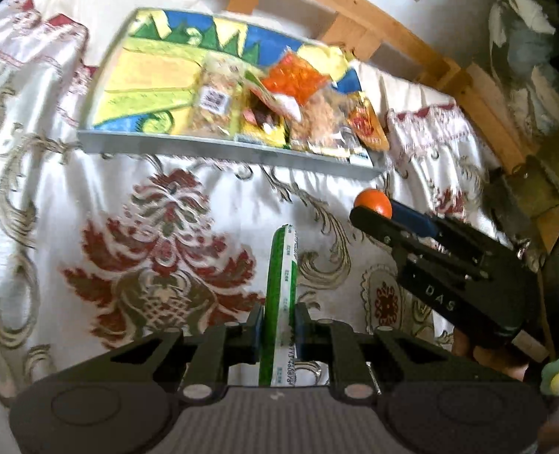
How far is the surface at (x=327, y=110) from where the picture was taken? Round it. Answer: 31 cm.
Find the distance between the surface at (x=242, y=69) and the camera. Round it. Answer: 29 cm.
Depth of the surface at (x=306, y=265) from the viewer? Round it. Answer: 25 cm.
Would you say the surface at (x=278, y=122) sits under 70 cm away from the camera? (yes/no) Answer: Yes.
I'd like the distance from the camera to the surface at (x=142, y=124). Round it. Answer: 24 cm.
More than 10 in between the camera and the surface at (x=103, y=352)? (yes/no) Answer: No.
